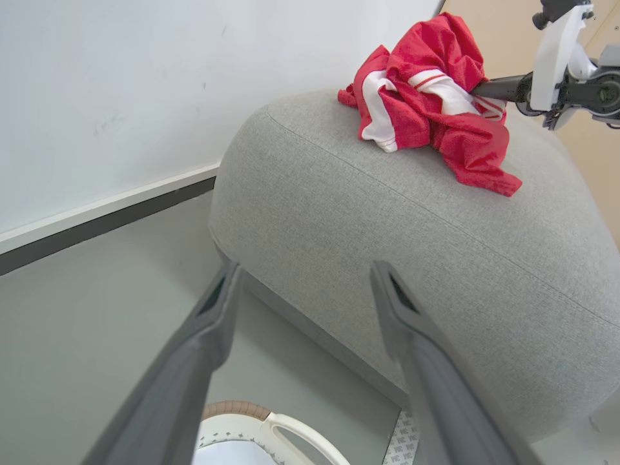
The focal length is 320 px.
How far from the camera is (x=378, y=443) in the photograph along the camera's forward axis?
45.3 centimetres

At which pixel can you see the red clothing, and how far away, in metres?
[428, 109], 0.363 metres

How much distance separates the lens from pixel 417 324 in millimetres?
79

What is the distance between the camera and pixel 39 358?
378 millimetres

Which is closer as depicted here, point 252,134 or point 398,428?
point 252,134

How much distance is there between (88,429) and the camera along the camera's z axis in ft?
1.116

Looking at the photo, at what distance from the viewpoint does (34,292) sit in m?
0.441

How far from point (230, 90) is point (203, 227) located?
11.56 inches

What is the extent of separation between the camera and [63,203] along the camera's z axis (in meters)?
0.479

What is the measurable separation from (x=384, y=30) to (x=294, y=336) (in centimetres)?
103.5

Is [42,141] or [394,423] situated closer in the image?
[42,141]

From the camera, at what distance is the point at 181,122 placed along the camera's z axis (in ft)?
1.953

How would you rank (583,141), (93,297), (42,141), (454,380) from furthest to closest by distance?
(583,141) > (93,297) > (42,141) > (454,380)

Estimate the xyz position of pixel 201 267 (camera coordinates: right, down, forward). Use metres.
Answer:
(-0.206, 0.066, 0.591)

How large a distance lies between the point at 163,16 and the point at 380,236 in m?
0.448

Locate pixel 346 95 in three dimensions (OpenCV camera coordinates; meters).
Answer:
(0.050, -0.188, 0.441)

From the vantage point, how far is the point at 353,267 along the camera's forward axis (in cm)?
37.6

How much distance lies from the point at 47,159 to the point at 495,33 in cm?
154.1
